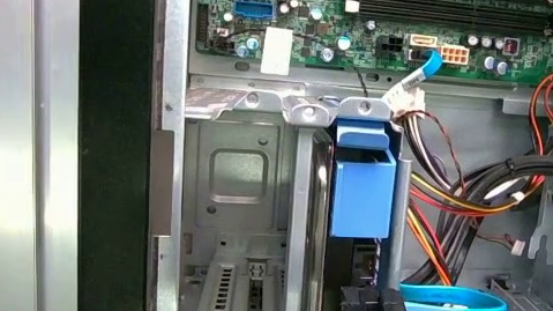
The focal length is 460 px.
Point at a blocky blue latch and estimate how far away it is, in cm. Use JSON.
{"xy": [365, 160], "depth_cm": 15.7}
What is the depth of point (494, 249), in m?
0.341
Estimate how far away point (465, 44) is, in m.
0.294
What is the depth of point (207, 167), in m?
0.302
